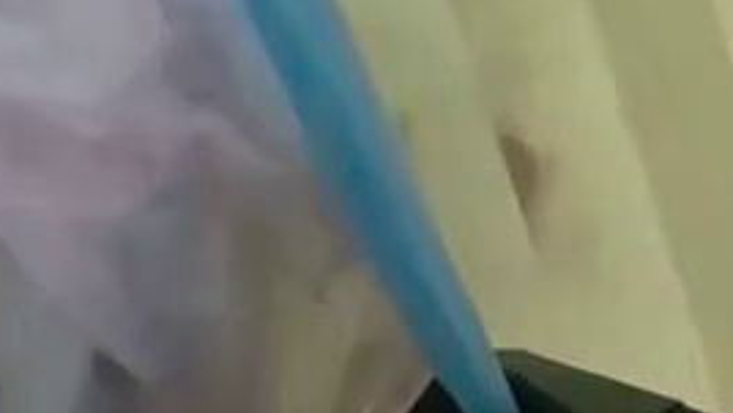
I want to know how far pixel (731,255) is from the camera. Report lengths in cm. 30.8 centimeters
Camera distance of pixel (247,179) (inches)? 10.9 inches
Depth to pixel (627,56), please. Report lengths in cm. 30.9 centimeters
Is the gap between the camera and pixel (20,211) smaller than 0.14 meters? Nope
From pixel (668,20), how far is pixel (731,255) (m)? 0.086 meters
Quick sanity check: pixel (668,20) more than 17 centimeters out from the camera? Yep
